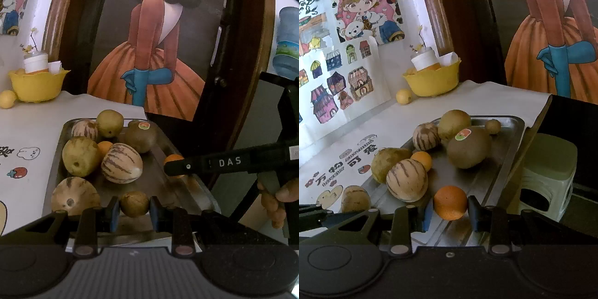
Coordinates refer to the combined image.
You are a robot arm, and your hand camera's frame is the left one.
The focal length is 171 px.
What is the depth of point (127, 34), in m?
0.651
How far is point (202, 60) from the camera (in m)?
0.732
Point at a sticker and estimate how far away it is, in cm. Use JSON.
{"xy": [144, 126], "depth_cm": 28.1}
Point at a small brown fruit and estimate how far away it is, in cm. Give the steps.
Position in the image: (134, 203)
Edge pixels: (134, 191), (134, 218)
Size in the image = 218 − 191 = 27 px
Actual size ≈ 2.5 cm
Depth = focal length × actual size / size in the image = 171 × 2.5 / 27 = 15.8 cm
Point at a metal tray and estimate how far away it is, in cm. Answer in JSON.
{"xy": [160, 182], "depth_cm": 24.2}
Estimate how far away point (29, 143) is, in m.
0.265
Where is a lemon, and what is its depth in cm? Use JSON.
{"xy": [7, 99], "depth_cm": 36.1}
